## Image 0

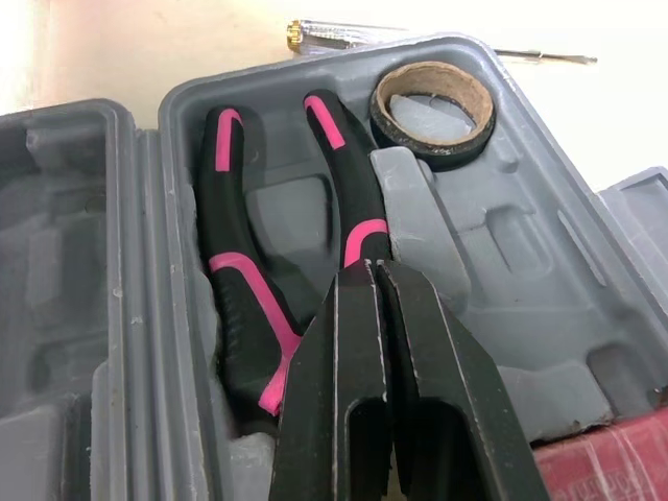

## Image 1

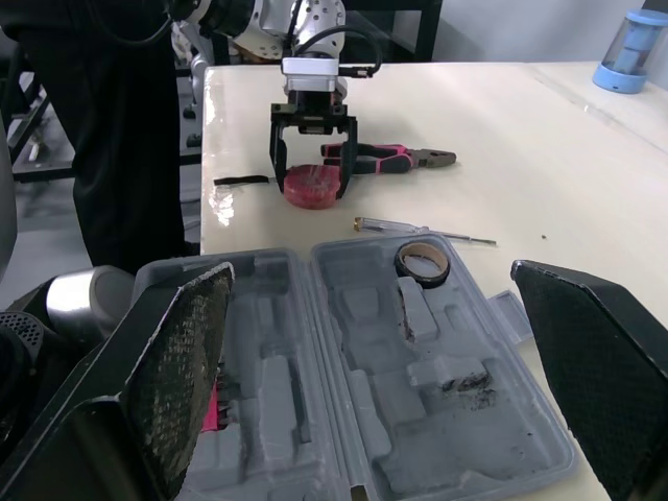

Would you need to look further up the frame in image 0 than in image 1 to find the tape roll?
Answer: Yes
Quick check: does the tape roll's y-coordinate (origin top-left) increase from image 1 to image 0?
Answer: No
